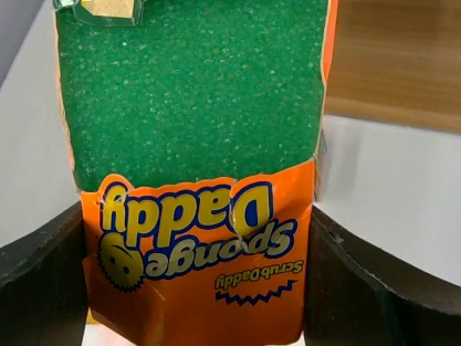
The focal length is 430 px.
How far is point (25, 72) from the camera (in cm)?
75.2
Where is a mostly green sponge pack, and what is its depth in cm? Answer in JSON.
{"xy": [196, 77], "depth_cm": 10.4}
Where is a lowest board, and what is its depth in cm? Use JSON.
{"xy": [415, 61], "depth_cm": 53.6}
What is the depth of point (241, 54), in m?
0.10
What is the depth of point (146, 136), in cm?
10.6
